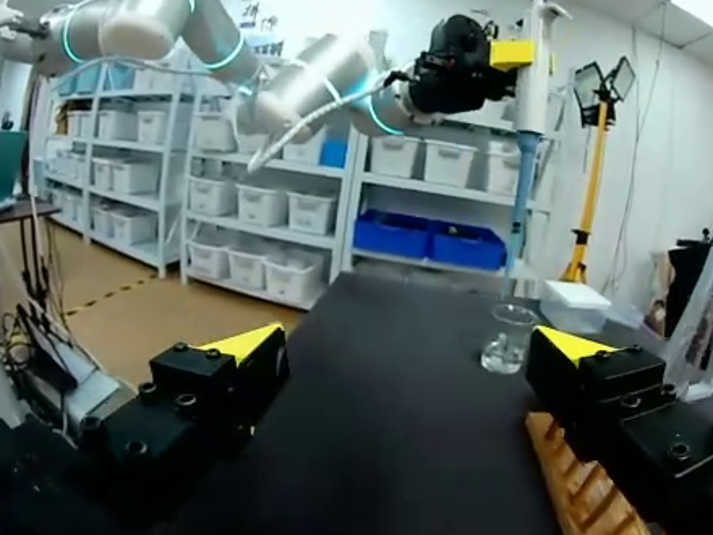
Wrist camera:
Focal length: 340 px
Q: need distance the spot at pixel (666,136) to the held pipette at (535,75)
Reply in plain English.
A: Straight-line distance, the spot at pixel (666,136) to the held pipette at (535,75): 2.92 meters.
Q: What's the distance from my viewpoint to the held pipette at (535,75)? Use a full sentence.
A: From where the picture was taken, the held pipette at (535,75) is about 0.22 meters away.
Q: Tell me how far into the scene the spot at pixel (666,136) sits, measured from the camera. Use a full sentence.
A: The distance from the camera to the spot at pixel (666,136) comes out to 1.76 meters.
